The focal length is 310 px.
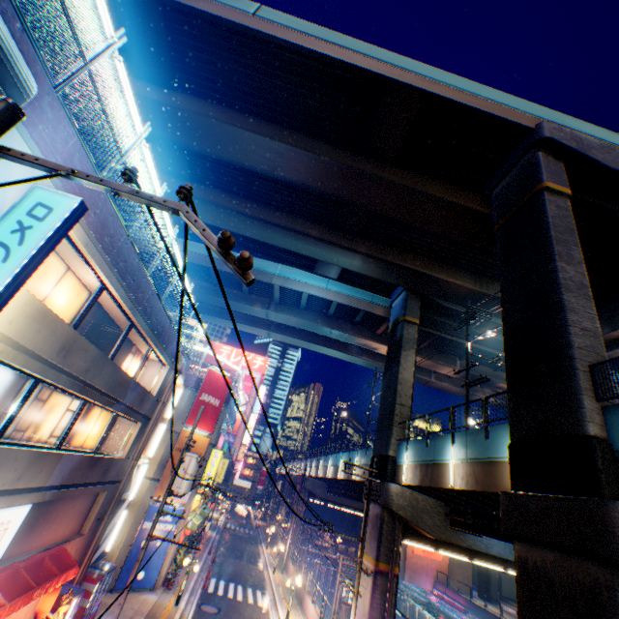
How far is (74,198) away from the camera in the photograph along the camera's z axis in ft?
19.7

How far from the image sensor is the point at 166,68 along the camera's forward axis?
57.1 feet

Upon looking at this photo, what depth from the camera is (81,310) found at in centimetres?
998

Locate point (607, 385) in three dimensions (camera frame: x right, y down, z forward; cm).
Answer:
(932, 237, 967)

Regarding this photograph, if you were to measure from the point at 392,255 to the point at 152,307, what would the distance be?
18322 millimetres

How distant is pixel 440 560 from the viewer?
4541 centimetres

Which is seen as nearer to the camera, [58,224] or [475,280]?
[58,224]

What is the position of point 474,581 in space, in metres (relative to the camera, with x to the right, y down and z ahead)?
(33.10, 54.65, 62.12)

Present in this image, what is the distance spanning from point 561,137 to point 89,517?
1099 inches

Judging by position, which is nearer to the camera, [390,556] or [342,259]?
[390,556]

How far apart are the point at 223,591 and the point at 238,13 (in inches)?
1430

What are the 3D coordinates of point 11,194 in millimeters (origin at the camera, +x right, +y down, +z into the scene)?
(-5385, -2069, 5586)

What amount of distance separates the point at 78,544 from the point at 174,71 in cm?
2392

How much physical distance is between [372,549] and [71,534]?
619 inches

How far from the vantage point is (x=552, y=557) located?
854cm

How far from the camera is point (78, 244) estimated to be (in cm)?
772

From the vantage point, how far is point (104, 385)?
35.4 feet

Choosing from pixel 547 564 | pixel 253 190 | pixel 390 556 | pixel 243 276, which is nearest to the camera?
pixel 243 276

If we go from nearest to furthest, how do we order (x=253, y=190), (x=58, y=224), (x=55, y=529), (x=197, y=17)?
(x=58, y=224), (x=55, y=529), (x=197, y=17), (x=253, y=190)

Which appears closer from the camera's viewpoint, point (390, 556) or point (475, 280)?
point (390, 556)

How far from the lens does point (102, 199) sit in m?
7.89

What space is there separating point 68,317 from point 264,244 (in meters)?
21.1

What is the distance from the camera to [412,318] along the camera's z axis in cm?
2625
